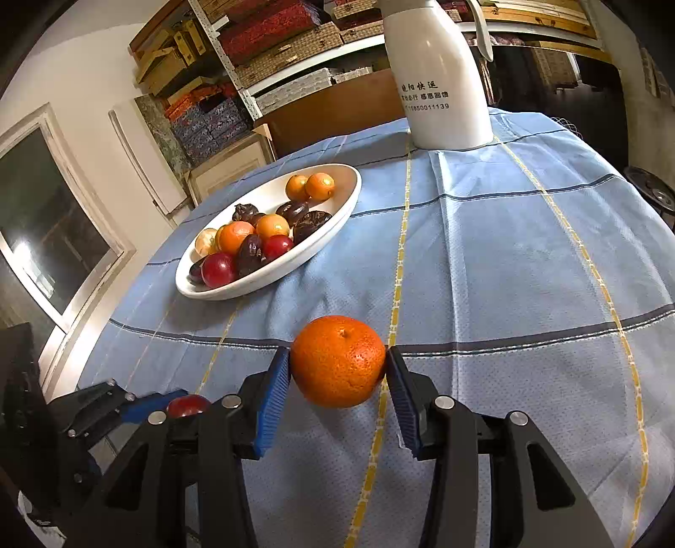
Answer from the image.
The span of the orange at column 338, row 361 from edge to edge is 0.043 m.
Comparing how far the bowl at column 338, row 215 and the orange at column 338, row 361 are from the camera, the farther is the bowl.
